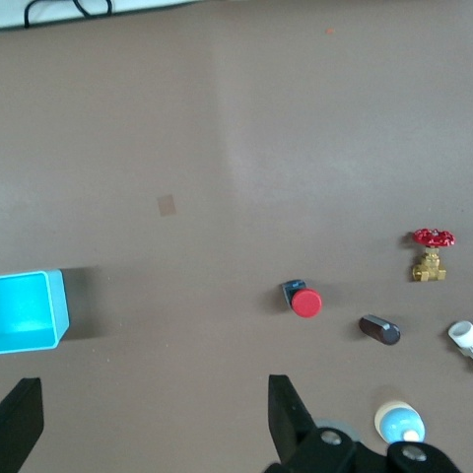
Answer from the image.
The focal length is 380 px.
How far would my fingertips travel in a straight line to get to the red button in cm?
37.3 cm
